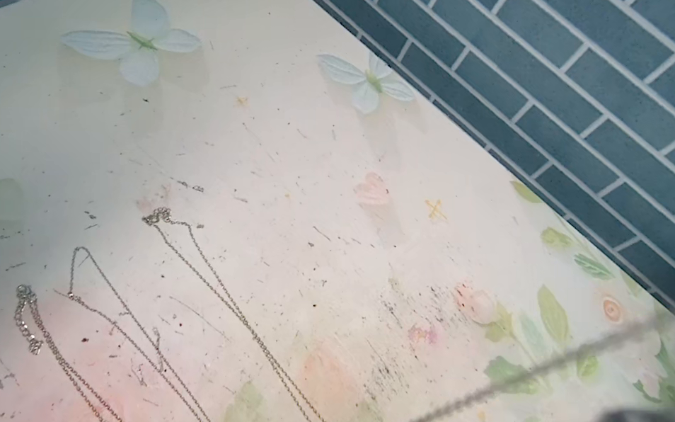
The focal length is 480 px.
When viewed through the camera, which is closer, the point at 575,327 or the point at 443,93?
the point at 575,327

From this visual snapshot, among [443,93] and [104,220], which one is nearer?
[104,220]

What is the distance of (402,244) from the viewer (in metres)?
0.429

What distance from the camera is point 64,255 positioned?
12.53 inches

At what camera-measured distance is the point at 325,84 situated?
485 mm

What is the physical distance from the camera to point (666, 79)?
44.7cm

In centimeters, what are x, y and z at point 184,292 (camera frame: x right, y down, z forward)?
(-10.9, 5.3, 33.8)

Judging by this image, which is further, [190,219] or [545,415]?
[545,415]

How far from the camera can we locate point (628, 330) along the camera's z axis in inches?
19.18

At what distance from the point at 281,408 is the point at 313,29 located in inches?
14.30

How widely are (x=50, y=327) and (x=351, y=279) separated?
213 mm

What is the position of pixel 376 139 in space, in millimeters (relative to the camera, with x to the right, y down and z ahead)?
(38, -67, 476)

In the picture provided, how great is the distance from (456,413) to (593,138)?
0.318 meters

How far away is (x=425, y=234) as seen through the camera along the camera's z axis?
44.3 cm

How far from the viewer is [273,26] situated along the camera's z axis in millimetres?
495

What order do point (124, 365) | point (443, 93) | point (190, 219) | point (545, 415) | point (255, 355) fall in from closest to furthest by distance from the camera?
1. point (124, 365)
2. point (255, 355)
3. point (190, 219)
4. point (545, 415)
5. point (443, 93)

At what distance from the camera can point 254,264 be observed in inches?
14.47

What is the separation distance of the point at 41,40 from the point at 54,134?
0.093 metres

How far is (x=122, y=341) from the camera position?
0.310m

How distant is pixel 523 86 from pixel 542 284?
0.202 m

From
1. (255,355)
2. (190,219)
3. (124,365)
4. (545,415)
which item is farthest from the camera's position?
(545,415)

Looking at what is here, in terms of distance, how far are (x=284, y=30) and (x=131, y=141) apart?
0.210 meters

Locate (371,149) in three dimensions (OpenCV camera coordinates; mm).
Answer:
(33, -57, 468)
